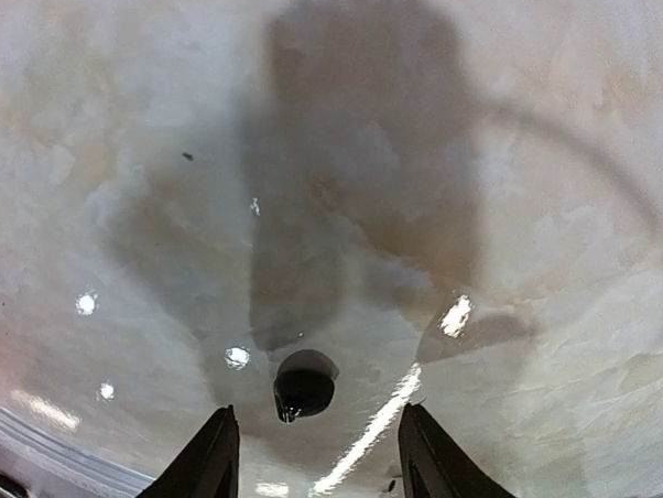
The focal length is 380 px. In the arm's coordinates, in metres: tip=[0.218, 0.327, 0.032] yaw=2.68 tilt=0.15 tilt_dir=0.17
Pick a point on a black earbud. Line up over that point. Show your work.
Black earbud: pixel (304, 386)
Spot straight below the gripper: (324, 381)
Gap right in the image ≈ -0.006 m
Gap up in the image ≈ -0.001 m
Image right, in the arm's axes = (cos(yaw), sin(yaw)) = (cos(2.68), sin(2.68)) = (-0.895, 0.445)
Image up, in the arm's axes = (-sin(yaw), cos(yaw)) = (-0.445, -0.895)
Move = gap right · image right + gap up · image up = -0.006 · (-0.895, 0.445) + (-0.001) · (-0.445, -0.895) = (0.006, -0.002) m
Target = tip + move = (0.218, 0.327) + (0.006, -0.002) = (0.224, 0.325) m
Distance to move = √(0.006² + (-0.002)²) = 0.006 m
Lined up before the move (within 0.02 m)? 0.006 < 0.02, so yes
